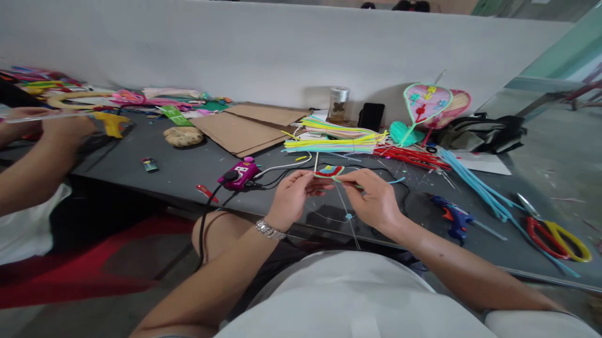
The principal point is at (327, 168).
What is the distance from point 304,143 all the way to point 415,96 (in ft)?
1.368

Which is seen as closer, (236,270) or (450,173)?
(236,270)

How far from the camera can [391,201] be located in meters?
0.215

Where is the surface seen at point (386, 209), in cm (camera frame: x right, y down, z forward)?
(8.0, 7.4, 20.7)

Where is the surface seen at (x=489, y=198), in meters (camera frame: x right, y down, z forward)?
(0.451, 0.112, 0.428)

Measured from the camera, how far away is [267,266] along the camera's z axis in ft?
1.133

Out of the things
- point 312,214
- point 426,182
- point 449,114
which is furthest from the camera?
point 449,114

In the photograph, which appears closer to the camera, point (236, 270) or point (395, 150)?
point (236, 270)

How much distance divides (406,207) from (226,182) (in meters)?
0.467

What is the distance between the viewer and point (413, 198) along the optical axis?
0.422 metres

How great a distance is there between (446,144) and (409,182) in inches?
11.00

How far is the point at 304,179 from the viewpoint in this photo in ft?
0.887

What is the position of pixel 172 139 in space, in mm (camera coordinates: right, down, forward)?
(-492, -122, 485)

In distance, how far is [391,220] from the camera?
209 millimetres

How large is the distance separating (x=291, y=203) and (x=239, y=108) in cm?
68.7

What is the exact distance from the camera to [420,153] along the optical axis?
552mm

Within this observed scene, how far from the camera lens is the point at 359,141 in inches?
19.85

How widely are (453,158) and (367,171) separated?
47.9 centimetres

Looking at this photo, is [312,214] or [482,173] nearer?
[312,214]

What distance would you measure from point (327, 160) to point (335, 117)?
0.925 ft

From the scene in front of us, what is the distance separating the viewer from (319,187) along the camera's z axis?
31.1cm

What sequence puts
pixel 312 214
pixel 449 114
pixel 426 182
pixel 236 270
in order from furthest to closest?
pixel 449 114 → pixel 426 182 → pixel 312 214 → pixel 236 270

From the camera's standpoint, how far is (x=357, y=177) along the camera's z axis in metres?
0.225
